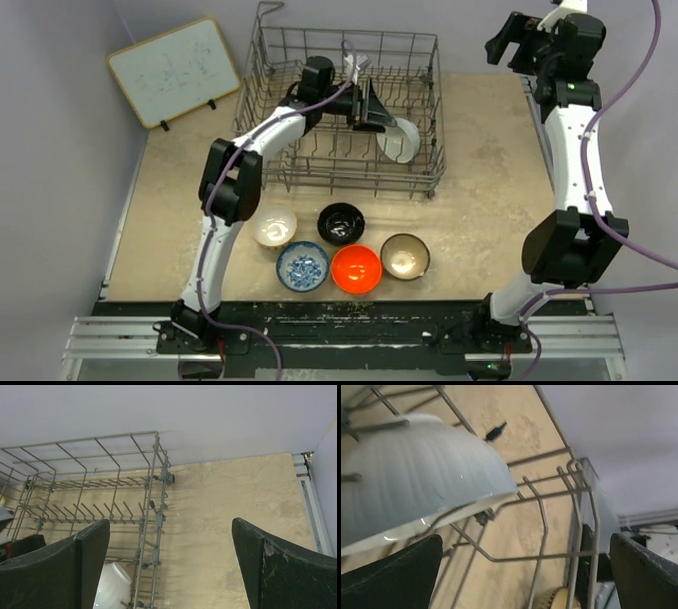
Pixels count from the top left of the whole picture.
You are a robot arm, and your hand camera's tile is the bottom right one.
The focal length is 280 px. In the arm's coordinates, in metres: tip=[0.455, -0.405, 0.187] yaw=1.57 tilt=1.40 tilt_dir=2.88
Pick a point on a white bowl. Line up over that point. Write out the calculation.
White bowl: at (406, 482)
Where the gripper would land: (359, 568)
Gap right in the image ≈ -0.050 m (measured parallel to the ground, though from here the point appears right of the landing spot)
Gap up in the image ≈ 0.022 m
Image right, in the arm's axes = (cos(yaw), sin(yaw)) = (cos(1.57), sin(1.57)) = (0.001, 1.000)
Image up, in the arm's axes = (-sin(yaw), cos(yaw)) = (-1.000, 0.001)
Move = gap right × image right + gap up × image up = -0.050 × (0.001, 1.000) + 0.022 × (-1.000, 0.001) = (-0.022, -0.050) m
Goal = tip + move = (0.455, -0.405) + (-0.022, -0.050) = (0.433, -0.455) m
Length of the move = √((-0.022)² + (-0.050)²) = 0.055 m
Lined up before moving (within 0.02 m)? 0.055 ≥ 0.02, so no
